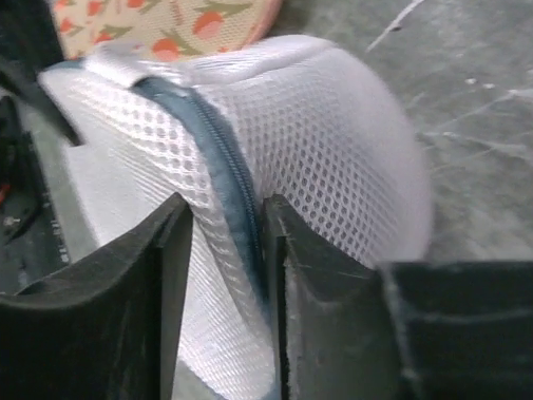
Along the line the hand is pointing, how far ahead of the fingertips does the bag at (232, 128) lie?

1.3 cm

